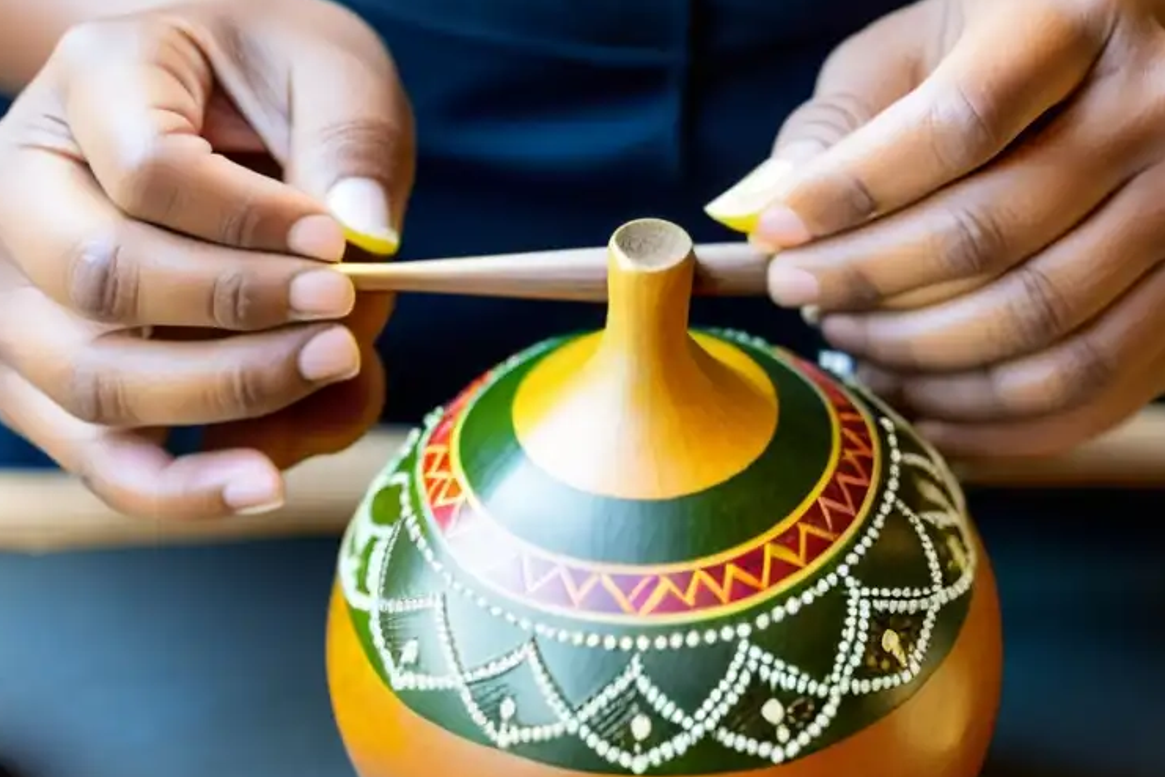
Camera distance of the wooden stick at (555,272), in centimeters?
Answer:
approximately 55.9 cm
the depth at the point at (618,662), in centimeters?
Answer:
approximately 52.2 cm
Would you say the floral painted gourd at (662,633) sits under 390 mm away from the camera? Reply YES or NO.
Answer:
NO
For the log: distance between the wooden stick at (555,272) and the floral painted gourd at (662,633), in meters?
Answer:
approximately 0.084 m
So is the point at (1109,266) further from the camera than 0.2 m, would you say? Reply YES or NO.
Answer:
YES
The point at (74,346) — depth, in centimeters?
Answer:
approximately 57.9 cm
